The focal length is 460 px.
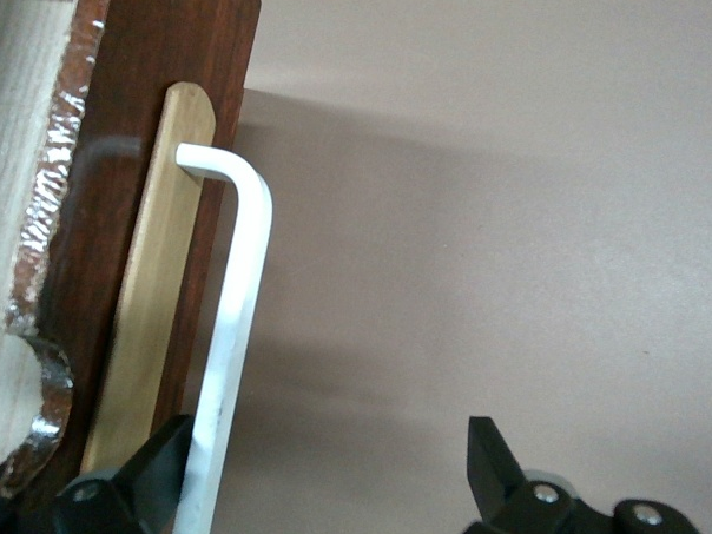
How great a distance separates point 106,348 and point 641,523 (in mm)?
143

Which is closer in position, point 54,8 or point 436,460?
point 54,8

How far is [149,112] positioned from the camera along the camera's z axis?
141mm

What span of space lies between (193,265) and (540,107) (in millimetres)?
224

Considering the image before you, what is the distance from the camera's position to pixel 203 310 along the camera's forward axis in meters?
0.298

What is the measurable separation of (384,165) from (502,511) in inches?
8.90

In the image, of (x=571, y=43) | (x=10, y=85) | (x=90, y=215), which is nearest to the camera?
(x=90, y=215)

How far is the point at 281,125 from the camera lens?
1.007 feet

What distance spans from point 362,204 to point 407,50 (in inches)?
4.18

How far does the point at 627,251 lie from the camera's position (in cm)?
25.8

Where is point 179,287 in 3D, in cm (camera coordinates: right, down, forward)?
(-6.4, 0.7, 16.6)

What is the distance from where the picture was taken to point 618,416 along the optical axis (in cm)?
24.8

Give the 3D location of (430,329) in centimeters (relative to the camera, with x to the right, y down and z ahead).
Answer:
(4.5, 3.7, 27.4)

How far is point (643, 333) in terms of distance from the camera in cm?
25.1

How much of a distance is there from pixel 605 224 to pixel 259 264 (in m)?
0.212

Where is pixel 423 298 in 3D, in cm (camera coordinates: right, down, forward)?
(4.1, 1.9, 27.7)

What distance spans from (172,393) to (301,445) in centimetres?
12.5

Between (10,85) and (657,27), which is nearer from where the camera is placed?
(10,85)

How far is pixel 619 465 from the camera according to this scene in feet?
0.805

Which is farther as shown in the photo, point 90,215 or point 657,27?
point 657,27

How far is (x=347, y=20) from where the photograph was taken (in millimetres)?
306

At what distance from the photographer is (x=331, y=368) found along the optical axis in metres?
0.282

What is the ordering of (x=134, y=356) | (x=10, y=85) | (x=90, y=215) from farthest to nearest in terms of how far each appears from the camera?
(x=10, y=85) > (x=134, y=356) > (x=90, y=215)
